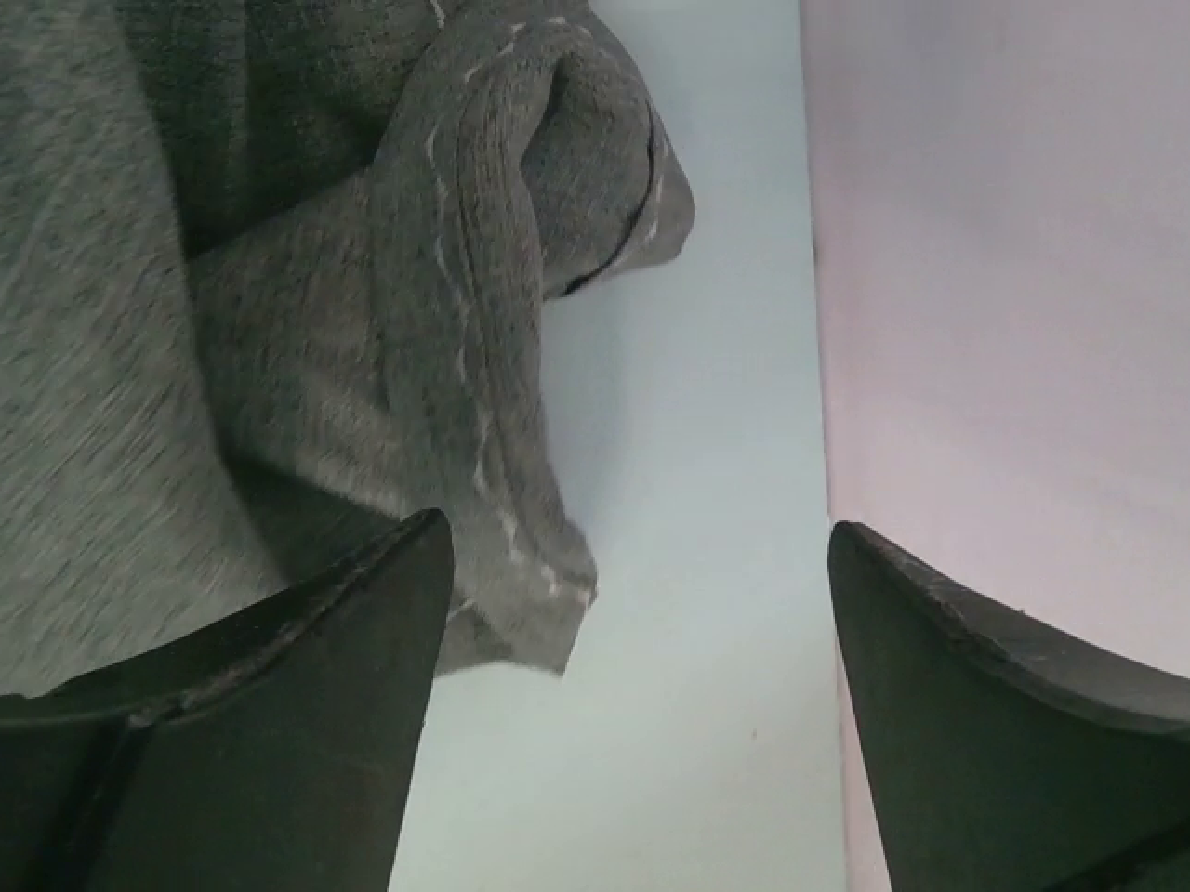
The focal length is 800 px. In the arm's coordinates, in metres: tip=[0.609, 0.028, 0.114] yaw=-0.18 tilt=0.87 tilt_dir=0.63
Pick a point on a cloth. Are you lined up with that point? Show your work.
Cloth: pixel (229, 214)
Going straight down, the gripper lands at: (530, 493)
Error right in the picture ≈ -0.042 m
Error up in the picture ≈ 0.059 m
Picture right, in the arm's axes = (cos(yaw), sin(yaw)) = (cos(-0.18), sin(-0.18)) = (0.984, -0.179)
Picture up, in the arm's axes = (-sin(yaw), cos(yaw)) = (0.179, 0.984)
Move = error right * picture right + error up * picture up = -0.042 * (0.984, -0.179) + 0.059 * (0.179, 0.984) = (-0.031, 0.066) m
Goal = tip + move = (0.609, 0.028) + (-0.031, 0.066) = (0.578, 0.094) m
Length of the move = sqrt((-0.031)^2 + 0.066^2) = 0.073 m
Lined up (within 0.02 m)? 0.073 >= 0.02, so no
